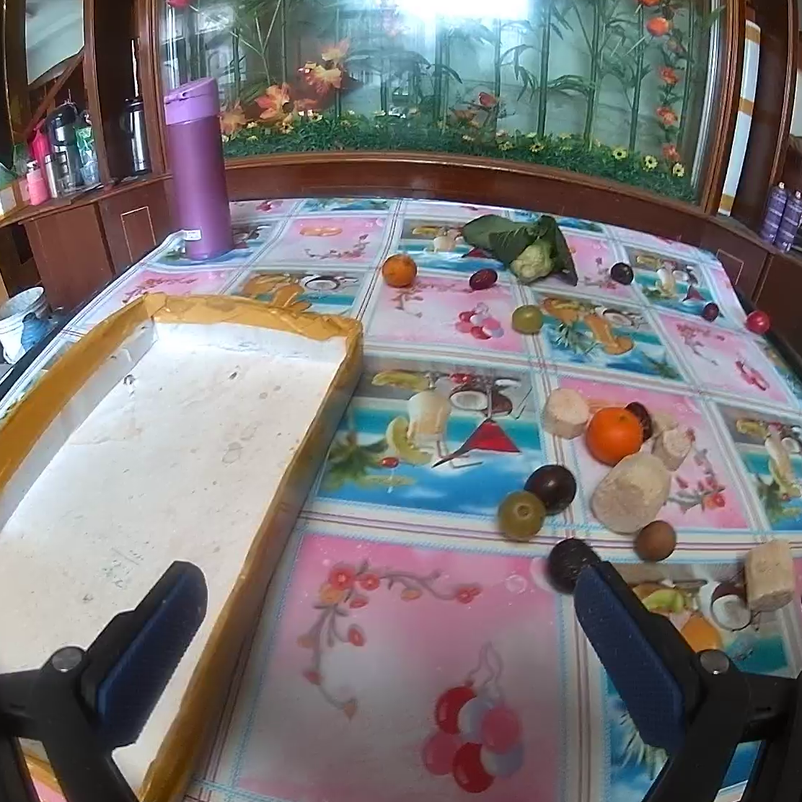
(1) Is the green fruit located at 518,513 too wide to fit in a gripper that opens to 0.04 m?
Solution: no
(2) Which horizontal direction in the frame leads the orange located at 614,429 to the purple flask located at 190,107?
Solution: left
(3) right or left: where does the green fruit located at 518,513 have to go to get to the purple flask located at 190,107?
Solution: left
(4) If the purple flask located at 190,107 were pushed to the orange located at 614,429, would it move closer to the viewer or farther from the viewer?
Solution: closer
(5) Assuming the purple flask located at 190,107 stays put, should the orange located at 614,429 be carried down or up in the picture to reach it?
Solution: up
(6) Camera-relative depth: does the purple flask located at 190,107 move closer or farther to get to the green fruit located at 518,513?
Solution: closer
